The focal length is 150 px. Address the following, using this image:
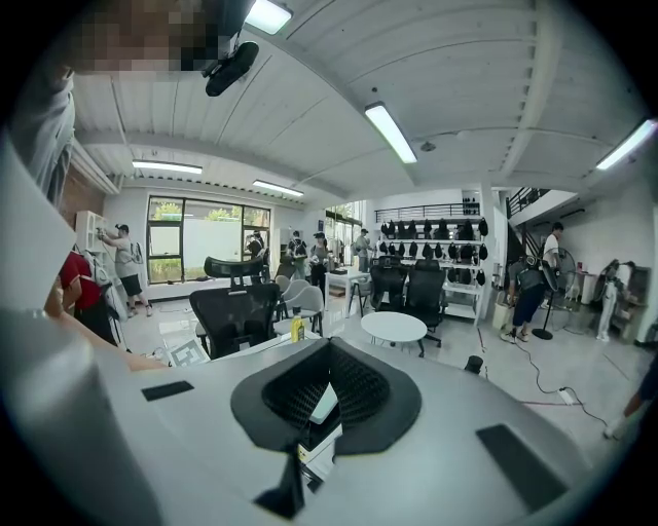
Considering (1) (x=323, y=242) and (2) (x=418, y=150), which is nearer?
(2) (x=418, y=150)

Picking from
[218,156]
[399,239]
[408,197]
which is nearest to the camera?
[218,156]

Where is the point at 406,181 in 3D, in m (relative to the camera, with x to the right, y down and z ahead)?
(1.747, -1.876, 3.108)

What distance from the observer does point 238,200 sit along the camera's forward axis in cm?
395.0

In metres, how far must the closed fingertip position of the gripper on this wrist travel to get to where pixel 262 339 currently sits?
1.098

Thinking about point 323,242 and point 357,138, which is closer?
point 357,138

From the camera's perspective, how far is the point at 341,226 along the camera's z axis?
5.110 m

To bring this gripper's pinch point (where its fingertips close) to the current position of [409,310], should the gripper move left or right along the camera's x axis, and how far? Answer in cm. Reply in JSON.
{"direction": "right", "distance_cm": 106.2}

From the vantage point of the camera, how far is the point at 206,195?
10.823 ft

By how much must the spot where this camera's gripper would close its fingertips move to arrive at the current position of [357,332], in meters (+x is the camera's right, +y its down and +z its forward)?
(0.414, 0.978, 2.089)

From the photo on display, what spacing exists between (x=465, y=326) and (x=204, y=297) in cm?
333.2

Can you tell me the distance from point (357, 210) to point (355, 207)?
0.450 ft

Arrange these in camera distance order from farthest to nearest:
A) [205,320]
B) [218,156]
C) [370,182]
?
[370,182] → [218,156] → [205,320]

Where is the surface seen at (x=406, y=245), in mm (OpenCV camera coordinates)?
(1493, -359, 2848)

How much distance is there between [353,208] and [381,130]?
3906 millimetres

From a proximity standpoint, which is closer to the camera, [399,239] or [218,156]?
[218,156]

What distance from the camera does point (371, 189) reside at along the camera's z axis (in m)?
3.678

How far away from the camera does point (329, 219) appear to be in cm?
489.8

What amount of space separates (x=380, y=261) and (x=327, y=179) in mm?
2419

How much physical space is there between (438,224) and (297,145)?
2.757 m

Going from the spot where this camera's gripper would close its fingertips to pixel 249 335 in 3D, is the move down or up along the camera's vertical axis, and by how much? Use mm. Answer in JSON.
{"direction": "down", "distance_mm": 398}

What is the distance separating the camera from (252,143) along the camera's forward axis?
1921 millimetres

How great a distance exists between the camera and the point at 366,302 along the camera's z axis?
318.0 centimetres

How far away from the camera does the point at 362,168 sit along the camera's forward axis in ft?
9.077

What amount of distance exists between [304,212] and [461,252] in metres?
4.488

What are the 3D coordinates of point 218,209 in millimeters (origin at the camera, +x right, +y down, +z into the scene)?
(-3113, -1521, 3685)

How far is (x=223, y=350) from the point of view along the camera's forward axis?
0.811 metres
